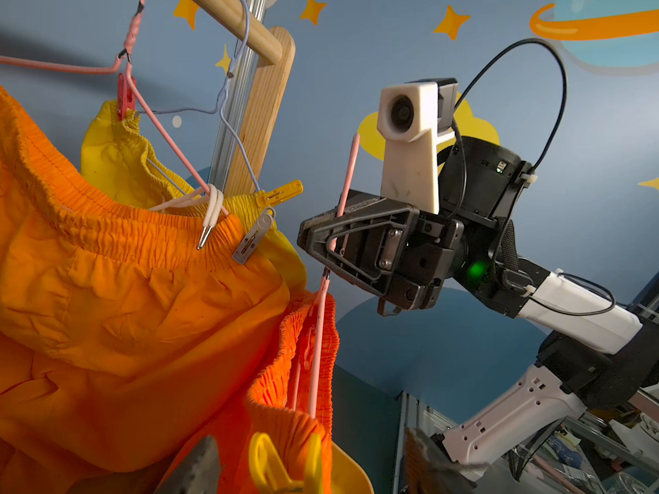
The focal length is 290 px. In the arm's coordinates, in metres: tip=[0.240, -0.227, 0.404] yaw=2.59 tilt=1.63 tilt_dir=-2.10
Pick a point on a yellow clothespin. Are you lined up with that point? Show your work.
Yellow clothespin: at (288, 191)
Going straight down, the gripper lands at: (298, 462)
Offset right in the image ≈ -0.036 m
Offset up in the image ≈ 0.274 m
Image right, in the arm's axes = (cos(yaw), sin(yaw)) = (cos(2.59), sin(2.59)) = (-0.852, 0.524)
Image up, in the arm's axes = (-sin(yaw), cos(yaw)) = (-0.524, -0.852)
Move = offset right · image right + offset up · image up = -0.036 · (-0.852, 0.524) + 0.274 · (-0.524, -0.852) = (-0.113, -0.252) m
Goal = tip + move = (0.240, -0.227) + (-0.113, -0.252) = (0.127, -0.479) m
Distance to move = √((-0.113)² + (-0.252)²) = 0.276 m
Lined up (within 0.02 m)? 0.276 ≥ 0.02, so no
